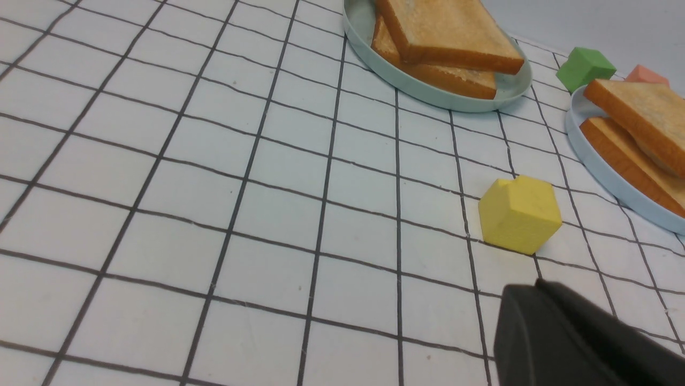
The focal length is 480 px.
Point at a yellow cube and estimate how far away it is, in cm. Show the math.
Position in the image: (518, 214)
Endpoints: (479, 202), (561, 225)
Size in pixels = √((561 − 479)² + (225 − 202)²) = 85 px
True size ≈ 5.3 cm
Distance from the camera = focal length × true size / size in pixels = 480 × 5.3 / 85 = 29.9 cm
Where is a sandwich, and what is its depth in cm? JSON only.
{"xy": [637, 123], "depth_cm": 40.6}
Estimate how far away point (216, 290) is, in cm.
22.8
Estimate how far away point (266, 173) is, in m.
0.289
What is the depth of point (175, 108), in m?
0.302
